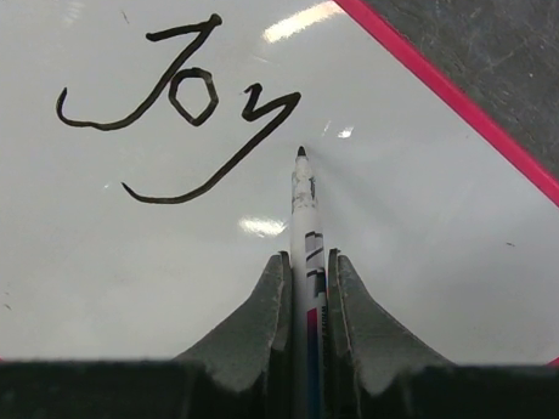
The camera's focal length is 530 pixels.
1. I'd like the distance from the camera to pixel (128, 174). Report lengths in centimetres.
Maybe 22.4 centimetres.
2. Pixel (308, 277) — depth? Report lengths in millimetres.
Around 119 millimetres.
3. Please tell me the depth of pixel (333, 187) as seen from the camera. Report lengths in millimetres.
Somewhere near 198 millimetres.
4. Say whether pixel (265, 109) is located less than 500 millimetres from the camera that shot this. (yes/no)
Yes
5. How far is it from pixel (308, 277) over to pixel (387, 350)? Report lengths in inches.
Looks like 1.6 inches.
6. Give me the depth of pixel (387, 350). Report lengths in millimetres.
Looks like 79 millimetres.
